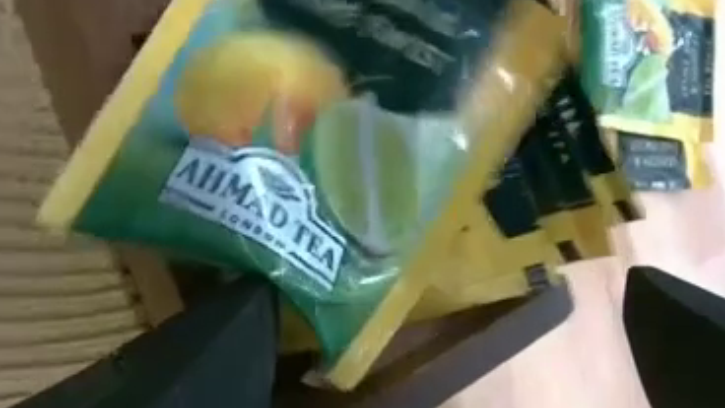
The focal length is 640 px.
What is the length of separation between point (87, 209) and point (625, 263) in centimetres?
20.7

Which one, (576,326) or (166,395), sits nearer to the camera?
(166,395)

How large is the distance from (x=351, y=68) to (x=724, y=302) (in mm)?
66

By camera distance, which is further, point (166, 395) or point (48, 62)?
point (48, 62)

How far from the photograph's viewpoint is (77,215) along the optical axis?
100 millimetres

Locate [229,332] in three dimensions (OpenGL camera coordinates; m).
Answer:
(-0.016, -0.016, -0.082)

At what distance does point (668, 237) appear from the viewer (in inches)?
10.29

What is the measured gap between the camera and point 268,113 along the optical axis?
10.2 centimetres

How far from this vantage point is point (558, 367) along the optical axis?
0.726ft

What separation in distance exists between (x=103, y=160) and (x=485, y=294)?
7.3 centimetres

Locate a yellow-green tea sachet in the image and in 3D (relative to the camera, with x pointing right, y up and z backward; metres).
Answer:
(322,166), at (-0.006, 0.006, -0.102)

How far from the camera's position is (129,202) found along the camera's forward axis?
0.100 meters

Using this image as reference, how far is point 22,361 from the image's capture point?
14.3cm

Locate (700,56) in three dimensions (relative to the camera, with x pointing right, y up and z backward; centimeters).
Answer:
(14.4, 6.3, -26.2)

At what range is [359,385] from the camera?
11.8cm

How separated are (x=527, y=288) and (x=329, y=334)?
4.5 centimetres

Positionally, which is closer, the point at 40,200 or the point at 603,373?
the point at 40,200

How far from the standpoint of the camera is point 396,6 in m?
0.104
